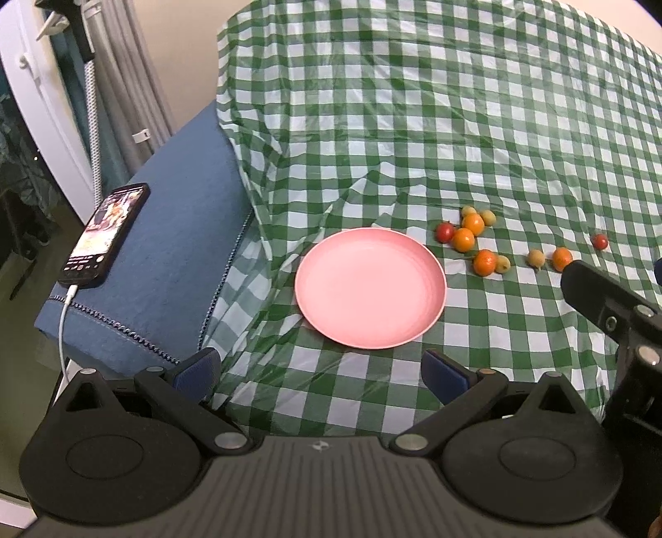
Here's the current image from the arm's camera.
[request] Let's figure out how wide the empty pink plate located at (370, 287) is. Answer in a sentence.
[reply] The width of the empty pink plate located at (370, 287) is 19.9 centimetres.
[request] Checking: how far is the empty pink plate located at (370, 287) from my camera right now? Answer in a sentence.
[reply] The camera sees the empty pink plate located at (370, 287) at a depth of 41.4 centimetres.
[request] The fruits located at (469, 236) is how far from the camera? Answer in a sentence.
[reply] In this image, the depth of the fruits located at (469, 236) is roughly 43.2 centimetres.
[request] At what distance from the camera does the table located at (455, 123) appear? Answer in a sentence.
[reply] Relative to the camera, the table located at (455, 123) sits at a depth of 53.7 centimetres.
[request] Depth estimate for the phone located at (105, 236), please. Answer in a sentence.
[reply] The phone located at (105, 236) has a depth from the camera of 28.2 centimetres.
